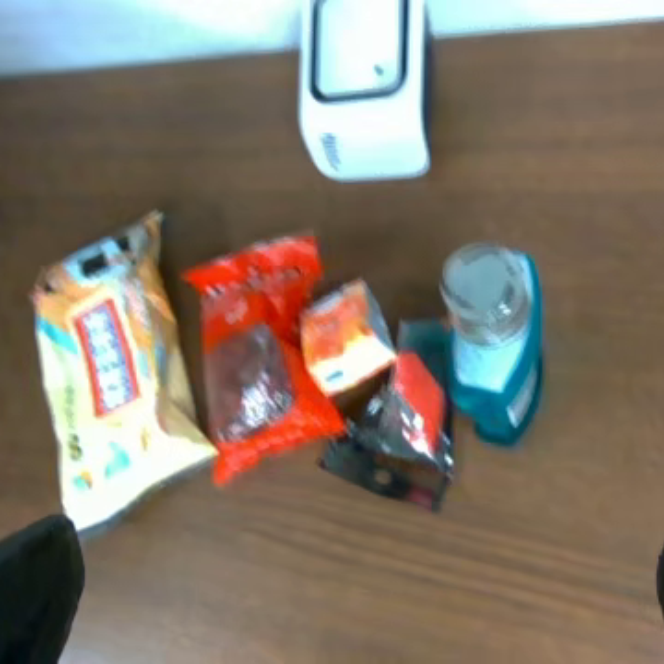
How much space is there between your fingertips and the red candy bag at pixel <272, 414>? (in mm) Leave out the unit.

292

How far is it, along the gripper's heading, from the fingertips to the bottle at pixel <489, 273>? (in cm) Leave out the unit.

14.3

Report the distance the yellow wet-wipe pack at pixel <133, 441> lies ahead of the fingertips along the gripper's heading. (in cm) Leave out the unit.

27.6

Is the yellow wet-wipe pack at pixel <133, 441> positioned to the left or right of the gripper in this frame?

left

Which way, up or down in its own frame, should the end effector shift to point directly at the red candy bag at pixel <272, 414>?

down

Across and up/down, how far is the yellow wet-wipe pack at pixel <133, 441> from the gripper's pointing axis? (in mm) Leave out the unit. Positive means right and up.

(-166, -174)

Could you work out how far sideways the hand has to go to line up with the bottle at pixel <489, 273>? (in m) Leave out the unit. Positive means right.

+0.045

